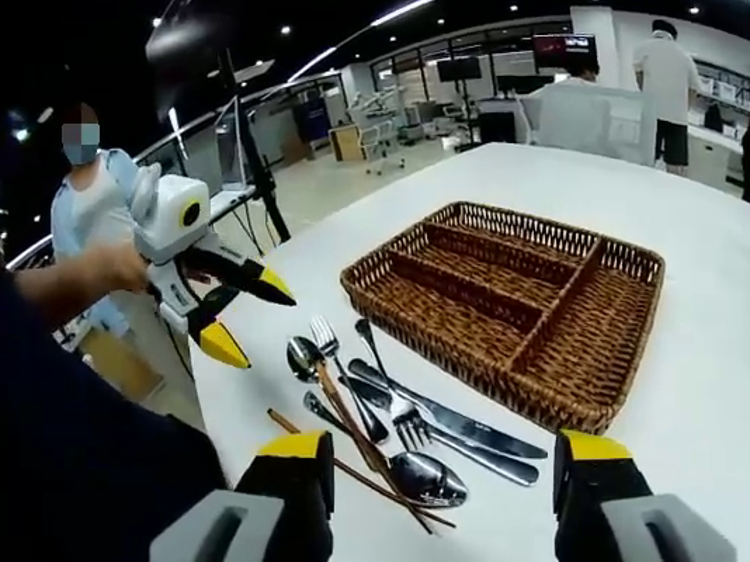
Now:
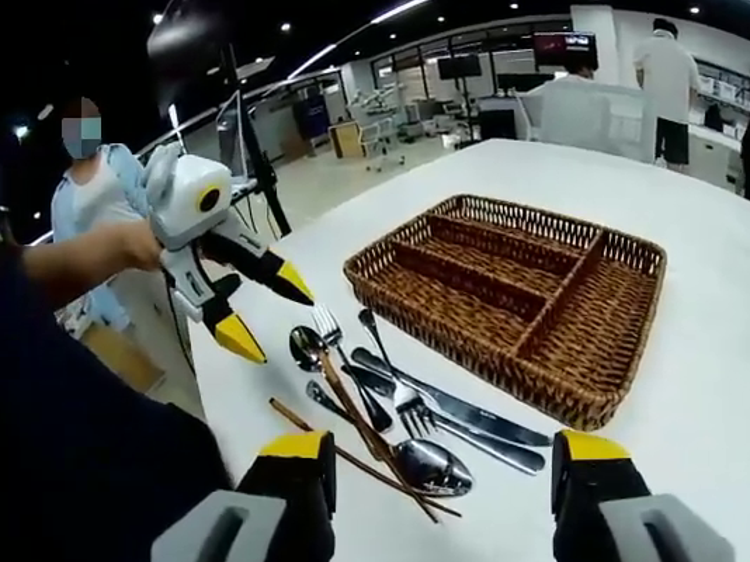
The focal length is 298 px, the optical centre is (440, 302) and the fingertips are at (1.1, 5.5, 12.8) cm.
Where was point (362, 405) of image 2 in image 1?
[358, 417]
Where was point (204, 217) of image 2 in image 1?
[186, 231]
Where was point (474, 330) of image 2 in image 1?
[469, 342]
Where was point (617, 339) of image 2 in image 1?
[613, 349]
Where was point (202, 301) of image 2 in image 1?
[187, 310]
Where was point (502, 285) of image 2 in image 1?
[498, 296]
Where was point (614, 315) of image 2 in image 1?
[611, 325]
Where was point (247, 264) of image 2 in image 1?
[231, 273]
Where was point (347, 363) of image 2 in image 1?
[344, 374]
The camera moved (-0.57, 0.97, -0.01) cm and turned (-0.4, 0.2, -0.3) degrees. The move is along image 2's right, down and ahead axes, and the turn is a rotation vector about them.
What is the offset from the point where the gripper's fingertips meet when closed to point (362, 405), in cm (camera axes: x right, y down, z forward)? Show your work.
Same point in image 1: (358, 417)
Lens distortion: small
Corrected for the turn = (358, 417) rotated by (0.4, -0.2, 0.3) degrees = (357, 414)
Shift in y = 414 - 405 = 9 px, too small to triangulate
Depth ~ 27.1 cm
Right of the camera ~ -7.6 cm
Down from the camera ~ 10.1 cm
Offset = (right, down, depth) - fingertips = (-7.6, 10.1, 27.1) - (1.1, 5.5, 12.8) = (-8.7, 4.6, 14.3) cm
If I closed now, would that point be between the fingertips? no
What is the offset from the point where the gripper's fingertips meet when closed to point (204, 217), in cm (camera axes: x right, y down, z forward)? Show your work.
Same point in image 1: (186, 231)
Lens distortion: too large to triangulate
Depth ~ 18.3 cm
Right of the camera ~ -19.8 cm
Down from the camera ~ -7.1 cm
Offset = (right, down, depth) - fingertips = (-19.8, -7.1, 18.3) - (1.1, 5.5, 12.8) = (-20.9, -12.6, 5.5) cm
If I closed now, would that point be between the fingertips? no
